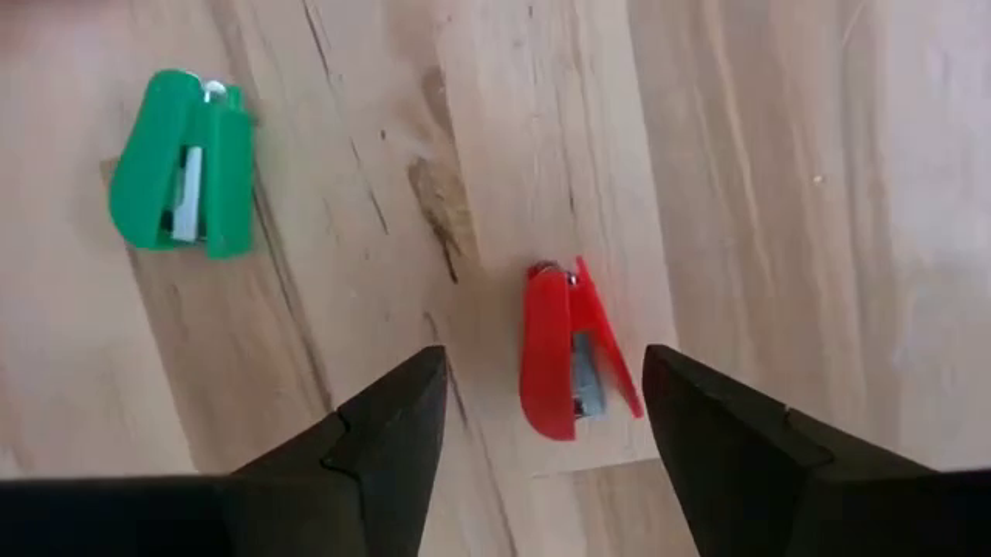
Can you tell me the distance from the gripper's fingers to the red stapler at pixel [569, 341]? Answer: 0.6 centimetres
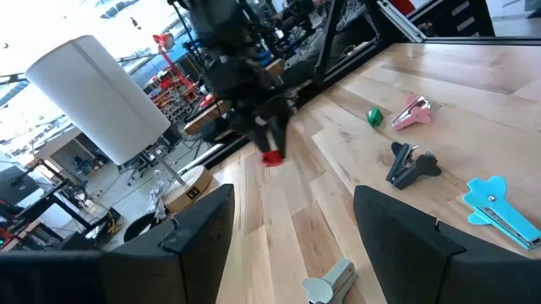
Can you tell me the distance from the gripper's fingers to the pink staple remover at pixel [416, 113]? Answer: 33.9 centimetres
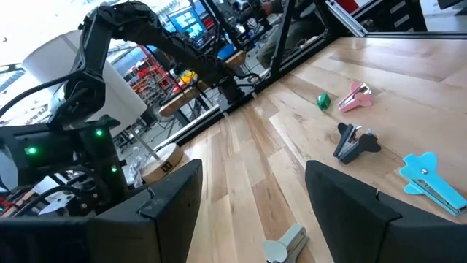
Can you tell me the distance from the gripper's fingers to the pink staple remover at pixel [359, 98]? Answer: 33.9 centimetres
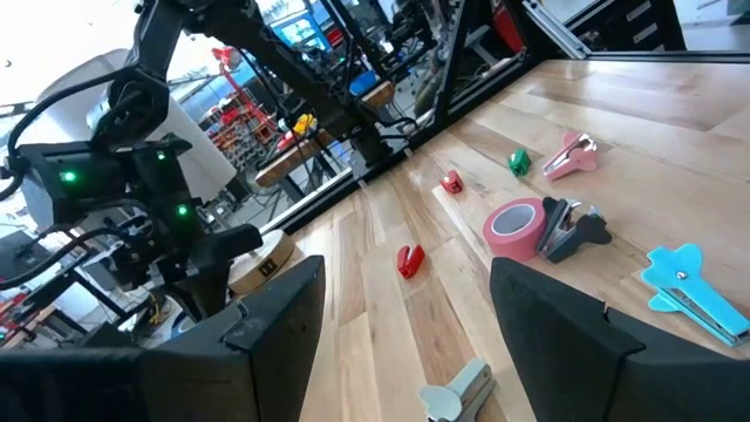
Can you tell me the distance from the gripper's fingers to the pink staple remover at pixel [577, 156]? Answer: 33.8 centimetres
